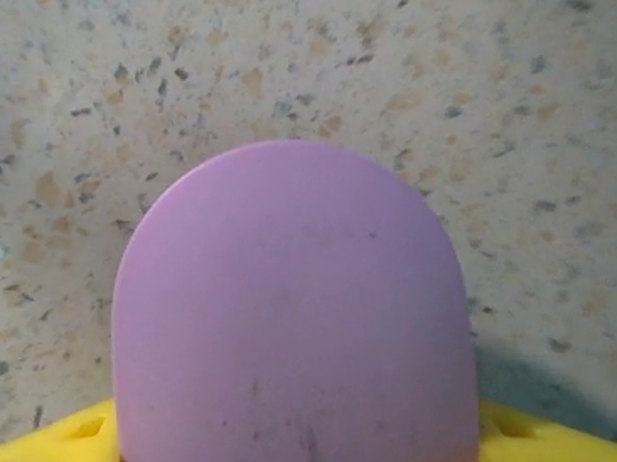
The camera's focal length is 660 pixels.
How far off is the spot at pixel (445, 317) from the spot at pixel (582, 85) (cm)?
It's about 6 centimetres.
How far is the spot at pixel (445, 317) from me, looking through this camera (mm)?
It's about 73 millimetres away.
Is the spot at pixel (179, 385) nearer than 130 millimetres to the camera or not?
yes
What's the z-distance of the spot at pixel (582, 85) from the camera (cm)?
I'd say 11 centimetres.
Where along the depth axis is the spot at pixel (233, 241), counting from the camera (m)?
That's 0.07 metres.
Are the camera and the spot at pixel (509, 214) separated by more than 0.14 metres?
no
